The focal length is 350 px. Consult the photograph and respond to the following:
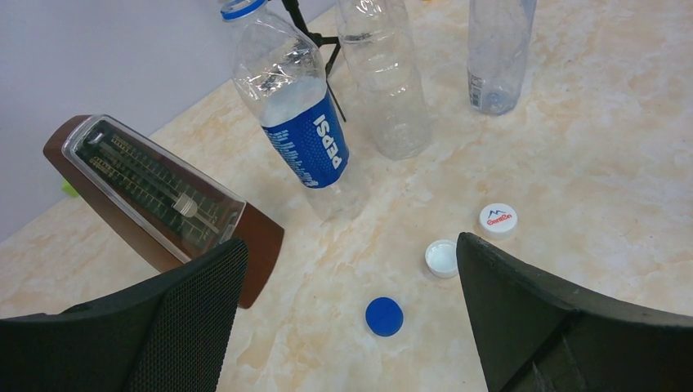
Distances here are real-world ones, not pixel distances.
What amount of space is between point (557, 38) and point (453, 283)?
0.352m

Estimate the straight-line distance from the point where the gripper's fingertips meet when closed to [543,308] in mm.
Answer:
80

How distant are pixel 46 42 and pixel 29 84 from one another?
0.207 ft

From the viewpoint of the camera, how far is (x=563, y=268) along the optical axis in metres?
0.279

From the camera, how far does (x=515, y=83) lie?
36.6cm

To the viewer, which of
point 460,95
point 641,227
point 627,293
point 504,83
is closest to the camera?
point 627,293

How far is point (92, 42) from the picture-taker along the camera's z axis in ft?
1.629

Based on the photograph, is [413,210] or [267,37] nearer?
[267,37]

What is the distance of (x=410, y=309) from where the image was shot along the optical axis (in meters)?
0.297

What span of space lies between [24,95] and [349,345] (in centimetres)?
55.2

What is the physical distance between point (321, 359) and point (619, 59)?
445 mm

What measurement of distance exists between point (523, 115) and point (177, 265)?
37.5 centimetres

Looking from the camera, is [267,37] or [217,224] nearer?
[267,37]

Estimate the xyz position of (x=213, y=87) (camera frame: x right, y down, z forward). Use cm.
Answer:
(-24.9, -19.5, 63.2)

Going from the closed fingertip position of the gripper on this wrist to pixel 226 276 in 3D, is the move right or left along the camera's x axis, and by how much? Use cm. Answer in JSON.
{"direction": "left", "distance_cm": 4.3}

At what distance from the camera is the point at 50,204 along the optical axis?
56.4 cm

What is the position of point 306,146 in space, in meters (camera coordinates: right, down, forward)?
(-0.037, -0.040, 0.285)

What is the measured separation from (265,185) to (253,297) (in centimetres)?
14.9

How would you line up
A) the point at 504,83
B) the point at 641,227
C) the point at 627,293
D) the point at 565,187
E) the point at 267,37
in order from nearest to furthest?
the point at 267,37 → the point at 627,293 → the point at 641,227 → the point at 565,187 → the point at 504,83

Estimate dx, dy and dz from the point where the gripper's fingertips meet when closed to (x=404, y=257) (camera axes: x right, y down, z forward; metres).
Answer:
(0.049, 0.037, 0.177)

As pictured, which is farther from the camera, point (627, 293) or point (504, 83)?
point (504, 83)

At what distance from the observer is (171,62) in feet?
1.869

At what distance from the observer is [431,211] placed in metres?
0.348

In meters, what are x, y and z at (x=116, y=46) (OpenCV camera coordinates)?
(-0.348, -0.222, 0.515)

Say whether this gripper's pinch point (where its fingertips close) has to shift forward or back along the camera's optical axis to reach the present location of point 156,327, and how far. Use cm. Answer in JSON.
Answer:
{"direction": "back", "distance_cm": 7.2}

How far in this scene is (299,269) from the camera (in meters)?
0.353

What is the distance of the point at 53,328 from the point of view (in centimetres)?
5.0
